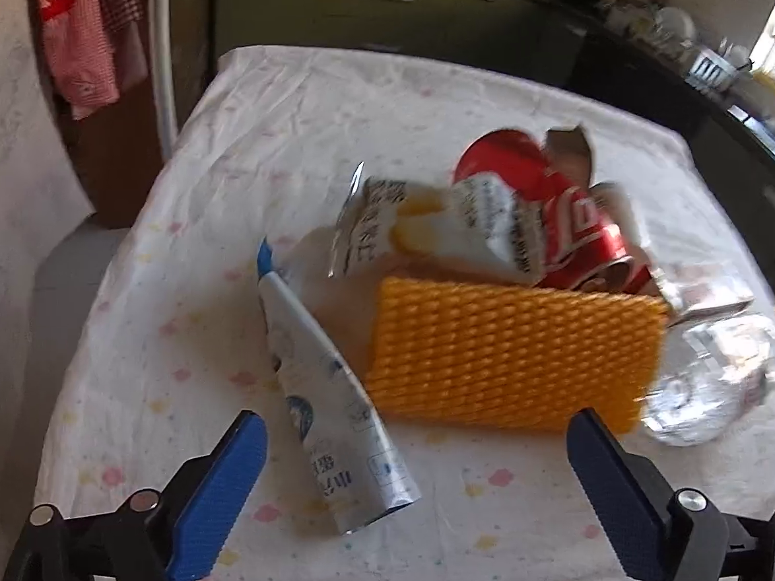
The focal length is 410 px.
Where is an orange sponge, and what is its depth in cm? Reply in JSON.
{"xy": [479, 354], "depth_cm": 15.9}
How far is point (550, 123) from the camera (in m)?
0.404
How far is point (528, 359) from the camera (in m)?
0.161
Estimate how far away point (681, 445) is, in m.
0.181
